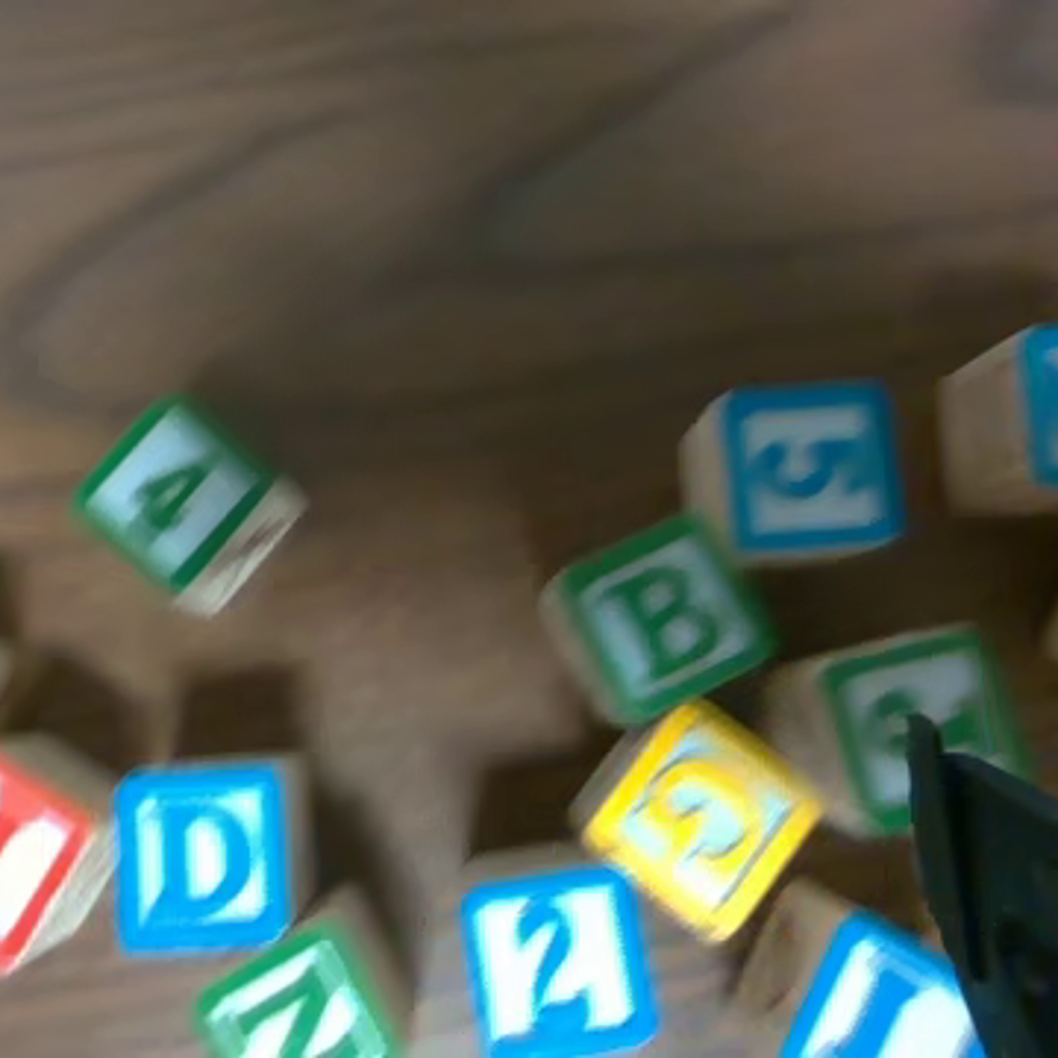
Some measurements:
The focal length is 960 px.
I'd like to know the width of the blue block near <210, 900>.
30 mm
